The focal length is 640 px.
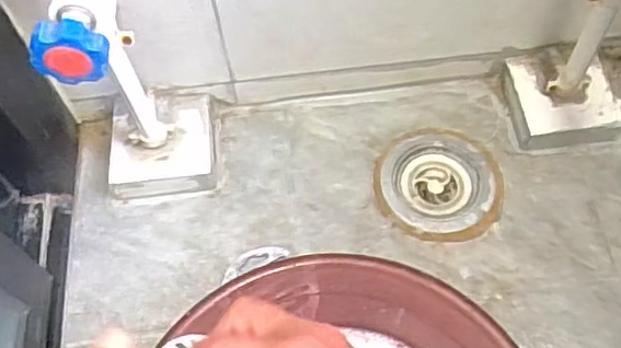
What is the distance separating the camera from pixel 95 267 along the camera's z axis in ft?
2.124

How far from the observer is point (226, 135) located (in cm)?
72.3

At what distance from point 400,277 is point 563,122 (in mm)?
289

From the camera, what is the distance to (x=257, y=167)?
699mm

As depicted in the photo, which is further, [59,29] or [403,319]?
[403,319]

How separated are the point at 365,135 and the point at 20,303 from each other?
38.1 centimetres

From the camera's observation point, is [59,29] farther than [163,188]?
No

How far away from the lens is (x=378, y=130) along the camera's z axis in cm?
71.3

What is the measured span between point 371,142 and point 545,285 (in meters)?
0.231

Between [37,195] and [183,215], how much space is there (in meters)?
0.158

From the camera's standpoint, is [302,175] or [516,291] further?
[302,175]

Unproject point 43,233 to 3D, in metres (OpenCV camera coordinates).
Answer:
(-0.273, 0.061, 0.660)

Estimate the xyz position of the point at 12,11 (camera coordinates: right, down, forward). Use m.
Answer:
(-0.260, -0.142, 0.560)

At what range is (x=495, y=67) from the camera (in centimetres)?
73.5

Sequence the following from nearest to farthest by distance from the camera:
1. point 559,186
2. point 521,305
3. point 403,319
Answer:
1. point 403,319
2. point 521,305
3. point 559,186

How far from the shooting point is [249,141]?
28.03 inches

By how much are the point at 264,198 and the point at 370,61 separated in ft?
0.630

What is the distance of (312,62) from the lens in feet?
2.275

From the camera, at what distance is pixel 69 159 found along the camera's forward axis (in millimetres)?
703

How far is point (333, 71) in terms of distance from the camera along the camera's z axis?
2.338ft

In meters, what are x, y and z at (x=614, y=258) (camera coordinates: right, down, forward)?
(0.305, 0.085, 0.641)

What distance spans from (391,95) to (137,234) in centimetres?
33.5

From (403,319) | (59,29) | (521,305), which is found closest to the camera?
(59,29)
